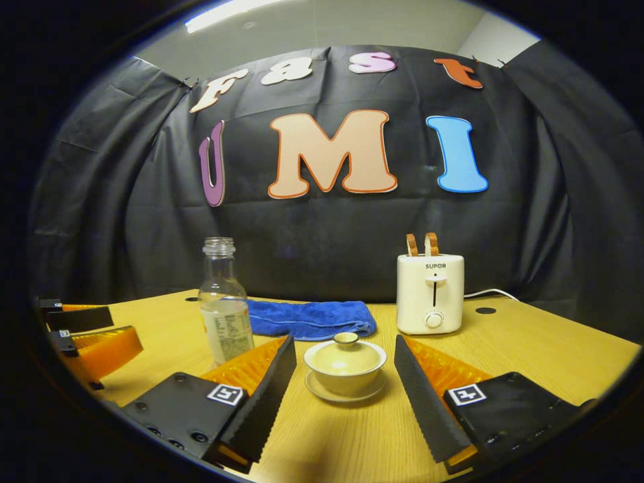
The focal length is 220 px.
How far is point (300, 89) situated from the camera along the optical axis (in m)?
0.627

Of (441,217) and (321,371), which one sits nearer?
(321,371)

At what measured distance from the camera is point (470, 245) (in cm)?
51.2

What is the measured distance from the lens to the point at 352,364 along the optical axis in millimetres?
184

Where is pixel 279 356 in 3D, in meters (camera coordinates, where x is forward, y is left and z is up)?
(0.111, 0.028, -0.078)

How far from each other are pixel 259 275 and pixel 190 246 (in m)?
0.313

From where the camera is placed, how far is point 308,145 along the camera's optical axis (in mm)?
595

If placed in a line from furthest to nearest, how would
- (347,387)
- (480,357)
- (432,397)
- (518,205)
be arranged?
(518,205) > (480,357) > (347,387) > (432,397)

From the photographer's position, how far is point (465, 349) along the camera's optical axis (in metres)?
0.260

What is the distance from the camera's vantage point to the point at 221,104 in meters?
0.694

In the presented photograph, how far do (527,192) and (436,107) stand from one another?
1.481 ft

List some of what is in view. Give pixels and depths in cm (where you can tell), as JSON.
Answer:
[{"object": "white toaster", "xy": [430, 291], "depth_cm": 34.0}, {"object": "wooden table", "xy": [545, 349]}, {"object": "lidded teacup", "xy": [345, 366], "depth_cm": 18.4}, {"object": "bottle", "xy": [226, 308], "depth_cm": 22.2}]

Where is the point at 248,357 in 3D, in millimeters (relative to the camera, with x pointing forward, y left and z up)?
(107, 47, -78)

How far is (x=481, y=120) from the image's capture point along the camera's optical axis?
0.484 meters

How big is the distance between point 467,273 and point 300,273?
0.513 m

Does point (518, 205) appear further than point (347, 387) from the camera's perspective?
Yes

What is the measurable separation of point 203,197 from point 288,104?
0.486 metres

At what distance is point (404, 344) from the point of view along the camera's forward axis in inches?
4.72
